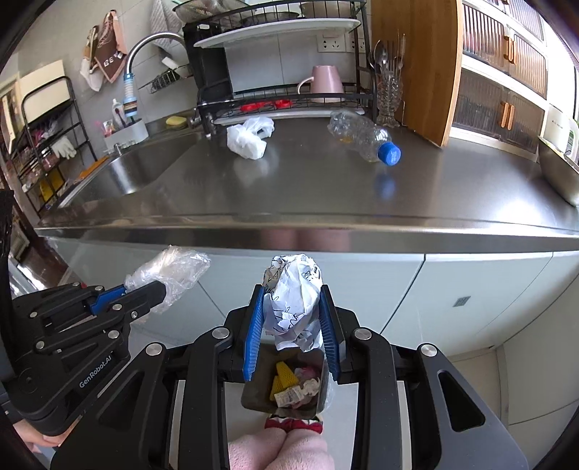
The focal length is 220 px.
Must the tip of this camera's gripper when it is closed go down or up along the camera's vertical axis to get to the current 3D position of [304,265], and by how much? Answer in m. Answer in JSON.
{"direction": "up", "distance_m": 0.021}

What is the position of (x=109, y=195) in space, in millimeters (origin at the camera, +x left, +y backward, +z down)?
(726, -674, -173)

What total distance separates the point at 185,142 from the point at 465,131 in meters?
0.838

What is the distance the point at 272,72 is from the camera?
0.558 meters

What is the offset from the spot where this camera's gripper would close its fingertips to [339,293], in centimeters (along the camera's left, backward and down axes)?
(-7.9, -21.1, 5.2)

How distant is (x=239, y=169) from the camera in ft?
1.087

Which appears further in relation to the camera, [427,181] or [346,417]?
[346,417]

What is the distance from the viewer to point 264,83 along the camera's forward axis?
1.932ft

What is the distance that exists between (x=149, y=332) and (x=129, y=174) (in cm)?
81.2

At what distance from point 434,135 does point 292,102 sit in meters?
0.322

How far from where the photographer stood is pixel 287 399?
0.532 m

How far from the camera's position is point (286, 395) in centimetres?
54.0

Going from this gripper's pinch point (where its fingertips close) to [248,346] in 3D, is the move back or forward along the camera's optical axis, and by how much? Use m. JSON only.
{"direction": "back", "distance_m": 0.056}

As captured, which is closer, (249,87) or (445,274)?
(445,274)

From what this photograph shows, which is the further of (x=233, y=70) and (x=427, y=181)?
(x=233, y=70)

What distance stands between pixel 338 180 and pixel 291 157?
10.3cm

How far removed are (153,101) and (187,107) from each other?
17.2cm

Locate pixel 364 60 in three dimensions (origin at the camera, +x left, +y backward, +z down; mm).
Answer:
(-223, -476, -527)

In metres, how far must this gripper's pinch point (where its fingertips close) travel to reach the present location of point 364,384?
0.077

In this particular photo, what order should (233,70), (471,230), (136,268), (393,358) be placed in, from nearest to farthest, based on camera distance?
(393,358) < (471,230) < (136,268) < (233,70)

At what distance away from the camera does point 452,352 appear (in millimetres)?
608

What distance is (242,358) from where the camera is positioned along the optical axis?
2.66 inches

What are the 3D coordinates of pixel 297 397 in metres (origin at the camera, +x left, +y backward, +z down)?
(-0.024, -0.525, 0.462)

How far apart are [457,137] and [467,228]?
14.89 inches

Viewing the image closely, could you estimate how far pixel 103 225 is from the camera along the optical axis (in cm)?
28.4

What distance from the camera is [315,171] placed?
0.298m

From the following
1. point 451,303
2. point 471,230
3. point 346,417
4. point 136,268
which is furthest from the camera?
point 346,417
